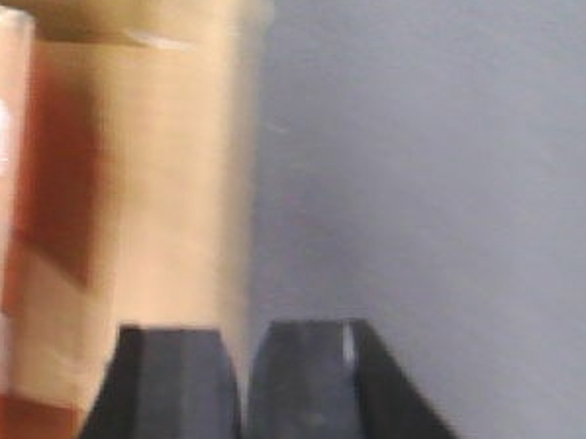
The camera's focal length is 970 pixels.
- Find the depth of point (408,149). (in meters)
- About 0.439 meters.
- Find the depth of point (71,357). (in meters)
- About 0.374 meters.
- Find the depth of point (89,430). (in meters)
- About 0.096 meters.
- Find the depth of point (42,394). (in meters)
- About 0.368 meters.
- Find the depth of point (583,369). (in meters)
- About 0.416 meters.
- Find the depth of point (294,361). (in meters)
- About 0.104 meters.
